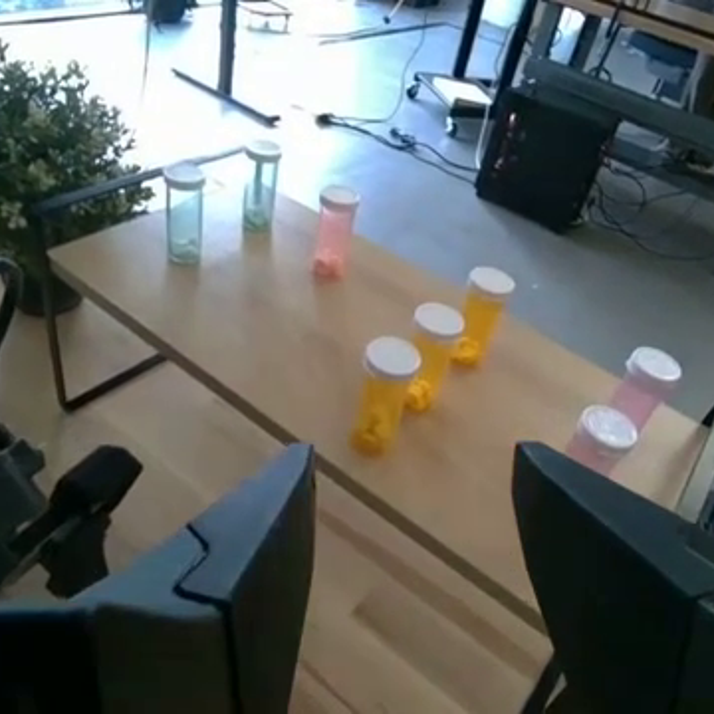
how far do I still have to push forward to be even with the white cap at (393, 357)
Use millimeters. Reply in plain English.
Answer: Along the tool axis, the white cap at (393, 357) sits beyond the tool tip by 190 millimeters.
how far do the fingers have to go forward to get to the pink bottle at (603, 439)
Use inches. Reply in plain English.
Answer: In the gripper's forward direction, the gap from the tips to the pink bottle at (603, 439) measures 6.5 inches.
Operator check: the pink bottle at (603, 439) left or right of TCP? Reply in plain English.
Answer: To grasp the pink bottle at (603, 439), the jaws have to slide right.
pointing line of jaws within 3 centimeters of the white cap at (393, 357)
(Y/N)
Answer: N
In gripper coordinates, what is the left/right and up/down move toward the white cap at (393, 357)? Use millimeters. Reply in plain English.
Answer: Aligning the claw with the white cap at (393, 357) in the end effector's frame takes 3 millimeters right and 51 millimeters down.
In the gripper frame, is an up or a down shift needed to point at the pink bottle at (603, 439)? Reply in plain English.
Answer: In the tool frame, pointing straight at the pink bottle at (603, 439) requires the gripper to move down.
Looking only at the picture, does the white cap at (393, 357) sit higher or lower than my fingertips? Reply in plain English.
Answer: The white cap at (393, 357) is higher in the picture.
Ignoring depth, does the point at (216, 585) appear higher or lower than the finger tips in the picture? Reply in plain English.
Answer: The point at (216, 585) is lower in the picture.
